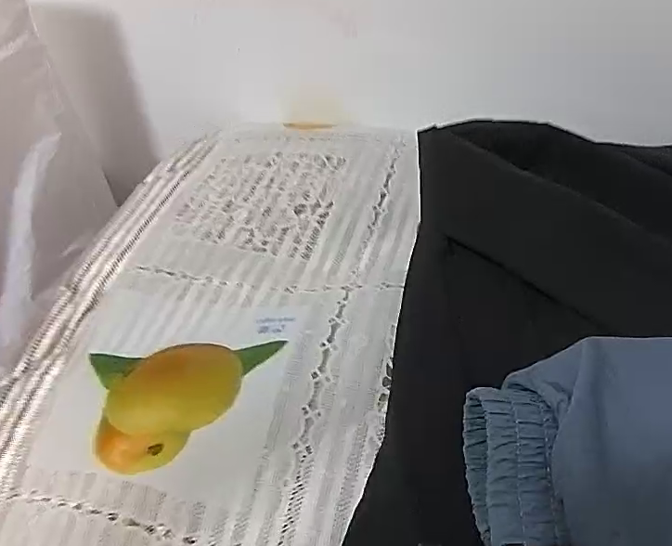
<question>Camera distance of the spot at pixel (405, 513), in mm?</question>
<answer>The camera is 155 millimeters from the spot at pixel (405, 513).</answer>
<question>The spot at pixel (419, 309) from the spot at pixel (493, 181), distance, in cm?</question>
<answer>My estimate is 7 centimeters.</answer>
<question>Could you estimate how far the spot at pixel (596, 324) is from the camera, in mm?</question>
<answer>It's 199 millimeters away.</answer>
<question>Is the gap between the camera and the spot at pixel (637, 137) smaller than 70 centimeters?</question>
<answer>Yep</answer>
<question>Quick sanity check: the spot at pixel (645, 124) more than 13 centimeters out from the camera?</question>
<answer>Yep</answer>
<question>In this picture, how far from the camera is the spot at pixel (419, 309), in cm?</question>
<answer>21 centimeters.</answer>
